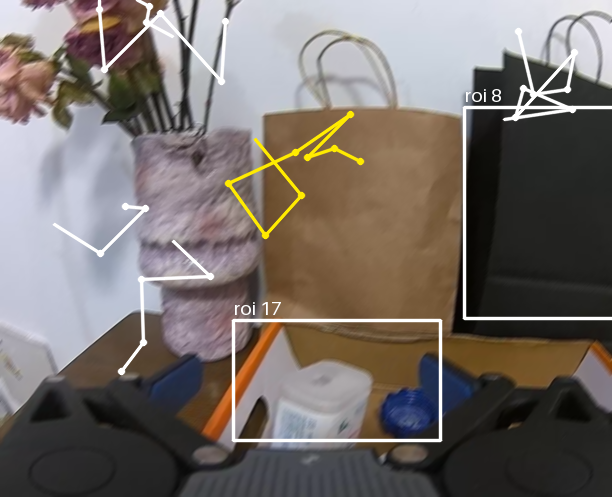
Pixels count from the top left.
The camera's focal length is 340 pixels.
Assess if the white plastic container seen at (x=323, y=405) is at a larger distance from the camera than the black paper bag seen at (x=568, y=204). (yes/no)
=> No
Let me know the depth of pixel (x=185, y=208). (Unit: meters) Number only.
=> 0.287
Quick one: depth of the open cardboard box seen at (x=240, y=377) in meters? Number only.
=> 0.220
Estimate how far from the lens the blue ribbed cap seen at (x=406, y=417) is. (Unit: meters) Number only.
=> 0.244
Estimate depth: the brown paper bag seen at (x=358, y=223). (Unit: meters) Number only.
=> 0.322
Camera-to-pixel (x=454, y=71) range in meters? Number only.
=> 0.317
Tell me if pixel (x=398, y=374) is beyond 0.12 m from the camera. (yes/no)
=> Yes
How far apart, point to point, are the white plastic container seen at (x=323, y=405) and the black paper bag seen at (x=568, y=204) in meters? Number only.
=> 0.265
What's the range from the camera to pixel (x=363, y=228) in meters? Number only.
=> 0.321
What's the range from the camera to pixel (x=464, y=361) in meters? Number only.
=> 0.279
